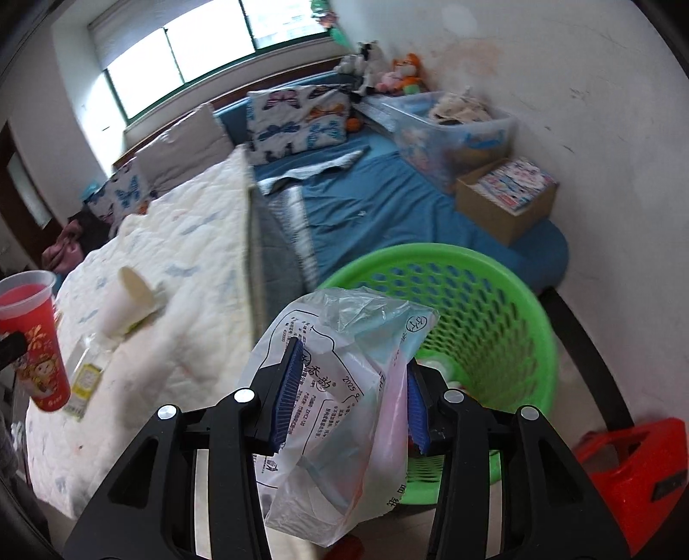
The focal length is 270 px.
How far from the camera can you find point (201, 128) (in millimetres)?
1188

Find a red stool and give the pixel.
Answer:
(637, 465)

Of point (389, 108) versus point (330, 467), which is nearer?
point (330, 467)

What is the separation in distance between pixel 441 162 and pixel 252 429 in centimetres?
84.1

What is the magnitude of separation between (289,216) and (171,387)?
774 millimetres

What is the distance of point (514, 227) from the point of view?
57.4 cm

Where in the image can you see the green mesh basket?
(474, 310)

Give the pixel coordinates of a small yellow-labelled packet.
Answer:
(86, 375)

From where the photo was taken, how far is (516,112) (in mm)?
593

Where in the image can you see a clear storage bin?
[454, 130]

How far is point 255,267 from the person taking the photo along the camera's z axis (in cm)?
31.1

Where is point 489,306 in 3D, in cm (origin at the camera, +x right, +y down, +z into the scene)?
(17.6, 3.4, 29.3)

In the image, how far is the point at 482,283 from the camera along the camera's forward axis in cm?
28.7

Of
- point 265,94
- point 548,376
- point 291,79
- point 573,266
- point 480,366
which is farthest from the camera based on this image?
point 291,79

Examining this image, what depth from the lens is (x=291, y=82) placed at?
4.526ft

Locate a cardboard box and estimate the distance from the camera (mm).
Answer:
[508, 203], 604 mm

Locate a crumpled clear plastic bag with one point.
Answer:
[340, 353]

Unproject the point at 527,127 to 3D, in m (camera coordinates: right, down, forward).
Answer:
(0.561, -0.468, 0.584)

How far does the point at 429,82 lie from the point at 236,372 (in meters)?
1.315

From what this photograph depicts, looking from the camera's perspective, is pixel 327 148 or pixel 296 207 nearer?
pixel 296 207

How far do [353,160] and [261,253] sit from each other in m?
0.857

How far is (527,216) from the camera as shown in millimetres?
577

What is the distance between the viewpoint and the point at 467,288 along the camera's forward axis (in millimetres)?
310
